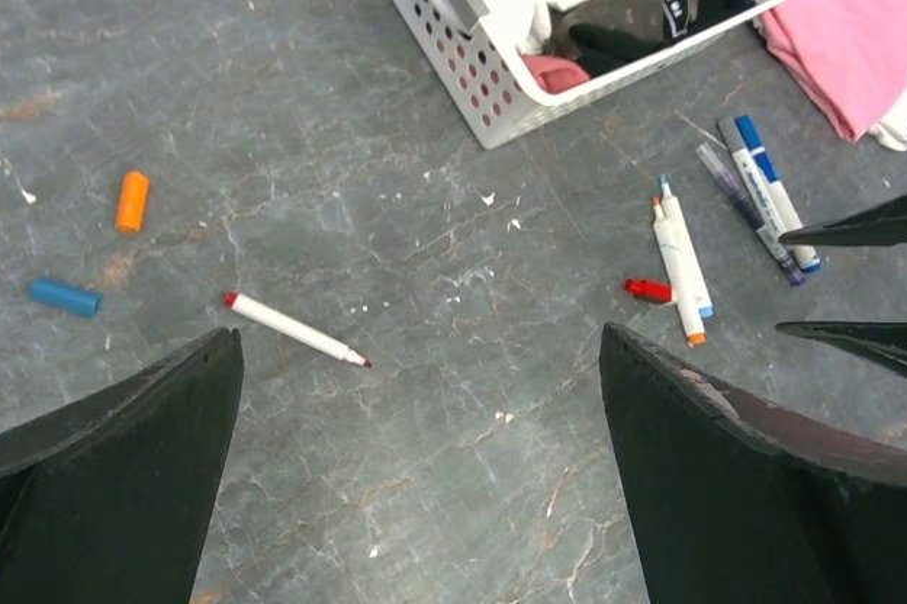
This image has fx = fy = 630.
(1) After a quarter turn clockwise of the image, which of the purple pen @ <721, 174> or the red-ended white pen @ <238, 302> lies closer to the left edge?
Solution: the red-ended white pen
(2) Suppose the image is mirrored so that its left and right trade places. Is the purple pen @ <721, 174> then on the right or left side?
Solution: left
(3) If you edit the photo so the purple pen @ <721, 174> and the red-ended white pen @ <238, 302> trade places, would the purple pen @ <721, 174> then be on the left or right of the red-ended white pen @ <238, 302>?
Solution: left
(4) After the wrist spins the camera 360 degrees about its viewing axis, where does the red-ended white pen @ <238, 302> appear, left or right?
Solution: left
